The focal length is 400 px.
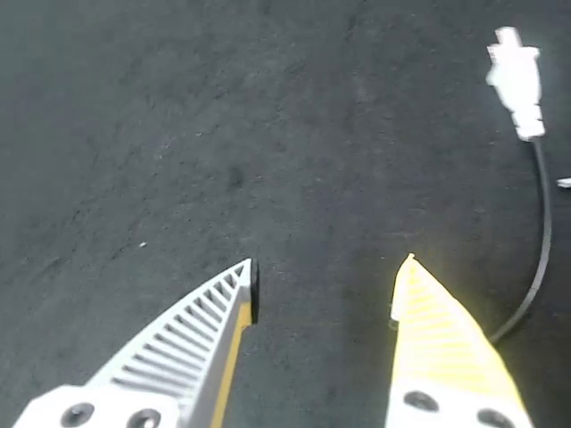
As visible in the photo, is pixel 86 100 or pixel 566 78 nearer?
pixel 566 78

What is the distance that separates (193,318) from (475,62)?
18.7 centimetres

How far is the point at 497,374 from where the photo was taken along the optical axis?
0.08 metres

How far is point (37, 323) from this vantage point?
0.19 metres

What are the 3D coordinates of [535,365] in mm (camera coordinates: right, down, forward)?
(101, 60, 158)

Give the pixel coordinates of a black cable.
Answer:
[543,261]

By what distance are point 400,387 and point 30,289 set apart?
18.6 centimetres

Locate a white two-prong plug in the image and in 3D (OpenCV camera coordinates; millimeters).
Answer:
(517, 75), at (113, -63, 191)

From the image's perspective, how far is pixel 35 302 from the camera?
196 millimetres

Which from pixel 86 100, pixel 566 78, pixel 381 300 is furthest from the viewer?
pixel 86 100

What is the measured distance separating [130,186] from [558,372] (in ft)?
0.67

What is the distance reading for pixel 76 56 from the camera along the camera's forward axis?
24.0 cm

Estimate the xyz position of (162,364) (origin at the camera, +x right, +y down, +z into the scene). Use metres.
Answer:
(-0.024, 0.032, 0.086)

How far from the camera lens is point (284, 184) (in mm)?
196

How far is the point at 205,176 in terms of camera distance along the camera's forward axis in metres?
0.20

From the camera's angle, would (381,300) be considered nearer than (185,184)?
Yes

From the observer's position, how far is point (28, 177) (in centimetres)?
21.8

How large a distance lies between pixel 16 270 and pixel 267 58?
168mm

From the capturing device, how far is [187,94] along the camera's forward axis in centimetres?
22.1
